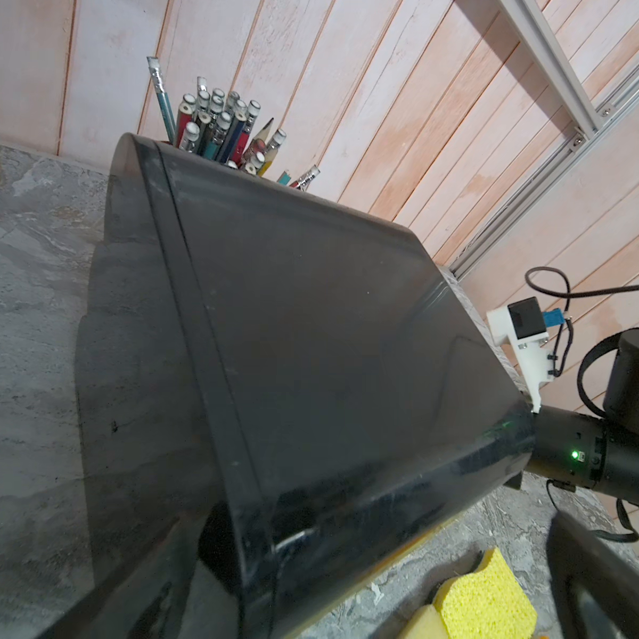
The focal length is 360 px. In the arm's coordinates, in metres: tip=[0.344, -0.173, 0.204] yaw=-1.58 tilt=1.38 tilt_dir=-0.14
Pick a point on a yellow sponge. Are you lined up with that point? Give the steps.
Yellow sponge: pixel (483, 606)
Going straight down, the gripper lands at: (339, 551)
Offset right in the image ≈ 0.236 m
Offset up in the image ≈ 0.052 m (measured parallel to the ground, though from here the point appears below the landing spot)
Image right, in the arm's axes = (cos(yaw), sin(yaw)) = (cos(-1.58), sin(-1.58)) = (-0.009, -1.000)
Image up, in the arm's axes = (-sin(yaw), cos(yaw)) = (1.000, -0.009)
Move = offset right × image right + offset up × image up = 0.236 × (-0.009, -1.000) + 0.052 × (1.000, -0.009) = (0.050, -0.236) m
New position = tip + move = (0.344, -0.173) + (0.050, -0.236) = (0.394, -0.409) m
Distance to move = √(0.050² + (-0.236)²) = 0.241 m
Lined up (within 0.02 m)? 0.241 ≥ 0.02, so no
